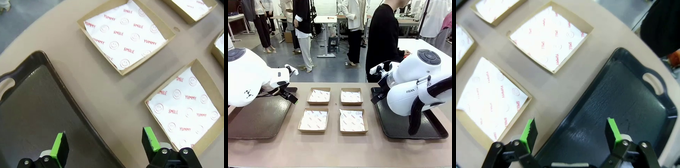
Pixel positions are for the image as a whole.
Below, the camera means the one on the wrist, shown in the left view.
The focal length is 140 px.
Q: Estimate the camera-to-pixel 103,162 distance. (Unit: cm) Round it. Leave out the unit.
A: 22
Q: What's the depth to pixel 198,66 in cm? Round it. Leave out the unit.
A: 23
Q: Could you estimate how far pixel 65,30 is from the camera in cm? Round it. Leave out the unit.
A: 28
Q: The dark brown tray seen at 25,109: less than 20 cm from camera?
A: no
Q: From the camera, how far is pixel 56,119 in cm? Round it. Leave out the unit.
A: 24
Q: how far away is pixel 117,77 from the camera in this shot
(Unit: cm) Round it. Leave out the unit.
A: 26
